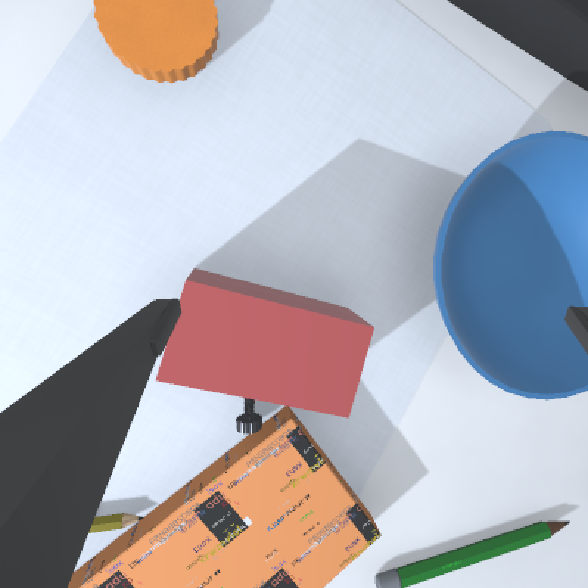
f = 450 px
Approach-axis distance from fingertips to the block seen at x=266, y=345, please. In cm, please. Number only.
6.6

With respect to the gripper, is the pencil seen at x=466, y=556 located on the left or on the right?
right

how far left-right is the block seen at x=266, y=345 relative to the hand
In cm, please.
left by 4.3

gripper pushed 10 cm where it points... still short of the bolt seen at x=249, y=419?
No

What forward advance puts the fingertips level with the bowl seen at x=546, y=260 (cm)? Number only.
16.3

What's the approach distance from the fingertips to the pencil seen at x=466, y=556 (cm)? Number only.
6.0

